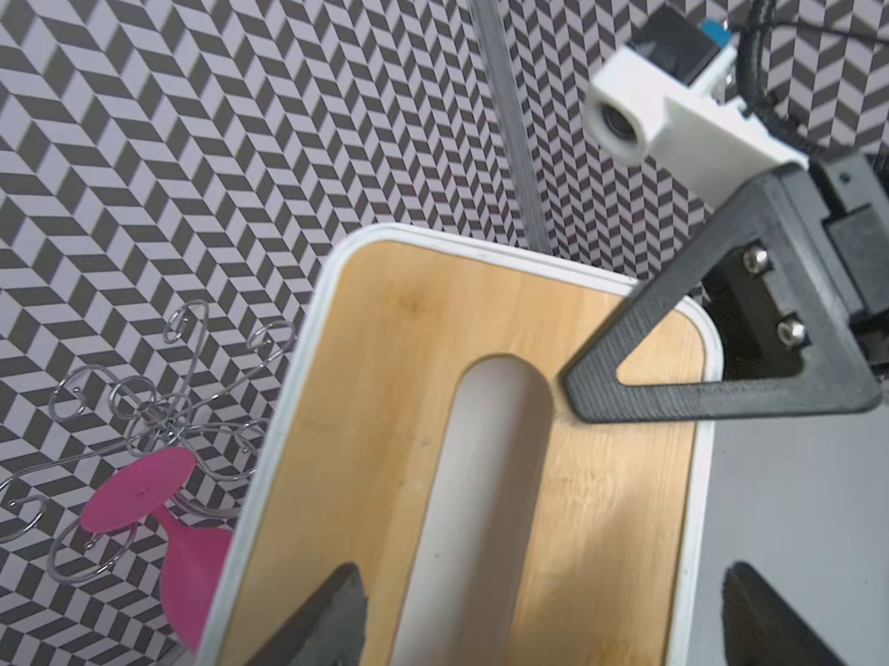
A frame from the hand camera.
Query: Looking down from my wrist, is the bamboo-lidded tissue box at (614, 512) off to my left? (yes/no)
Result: No.
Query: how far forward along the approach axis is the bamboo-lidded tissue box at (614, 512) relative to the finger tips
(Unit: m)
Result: 0.025 m.
